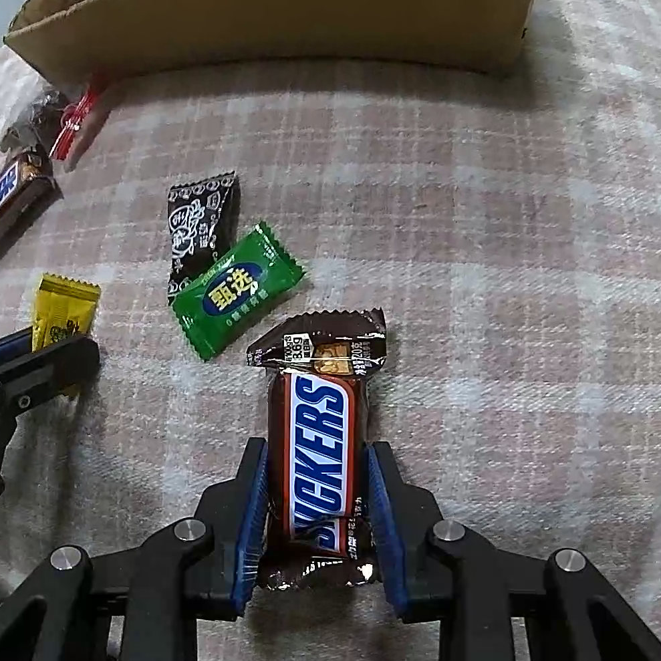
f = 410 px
To sit at the horizontal centre of the frame, the black candy packet @ 204,226 should move right.
Toward the green candy packet @ 238,290, the black candy packet @ 204,226 needs a camera-frame move of 1.4 cm right, 2.4 cm down and 0.6 cm back.
